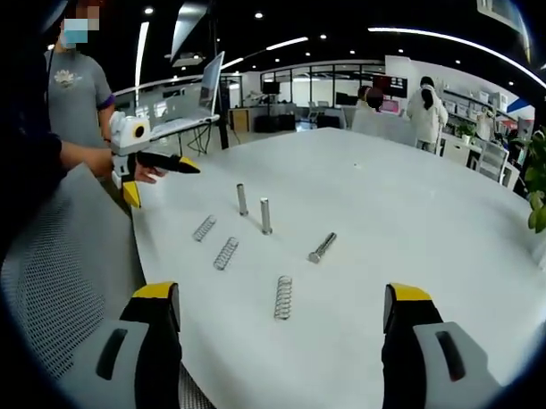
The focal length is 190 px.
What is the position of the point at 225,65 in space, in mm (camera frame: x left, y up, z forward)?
(1463, 4259, 4537)

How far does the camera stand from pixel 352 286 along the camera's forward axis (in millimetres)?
193

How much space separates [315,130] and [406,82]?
117.83 inches

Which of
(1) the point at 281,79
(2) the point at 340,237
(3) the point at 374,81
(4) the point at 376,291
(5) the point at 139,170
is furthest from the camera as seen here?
(1) the point at 281,79

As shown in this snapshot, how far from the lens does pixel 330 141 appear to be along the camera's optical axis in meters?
0.840

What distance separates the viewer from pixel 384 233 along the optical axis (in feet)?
0.876

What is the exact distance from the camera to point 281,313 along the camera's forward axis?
17.4 cm

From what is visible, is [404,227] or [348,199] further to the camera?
[348,199]

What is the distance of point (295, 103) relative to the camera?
16.786 feet

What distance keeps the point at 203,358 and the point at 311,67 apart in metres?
6.194

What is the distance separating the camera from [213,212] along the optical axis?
1.143 feet

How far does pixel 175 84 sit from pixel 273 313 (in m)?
5.785

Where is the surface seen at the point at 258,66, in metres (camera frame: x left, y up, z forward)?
(0.466, 4.379, 4.844)

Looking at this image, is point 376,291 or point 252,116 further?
point 252,116

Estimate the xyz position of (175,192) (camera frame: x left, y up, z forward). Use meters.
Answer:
(0.249, 0.031, 0.439)

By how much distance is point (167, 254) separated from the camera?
0.253 meters

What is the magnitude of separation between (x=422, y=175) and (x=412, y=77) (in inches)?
155.65

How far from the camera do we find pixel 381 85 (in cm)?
255.4

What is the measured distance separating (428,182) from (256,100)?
551.5 centimetres

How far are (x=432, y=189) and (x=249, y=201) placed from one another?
493mm

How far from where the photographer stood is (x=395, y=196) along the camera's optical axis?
0.366 metres

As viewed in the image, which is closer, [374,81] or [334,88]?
[374,81]

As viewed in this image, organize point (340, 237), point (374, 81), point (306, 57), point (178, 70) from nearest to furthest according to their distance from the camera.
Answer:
point (340, 237)
point (374, 81)
point (178, 70)
point (306, 57)
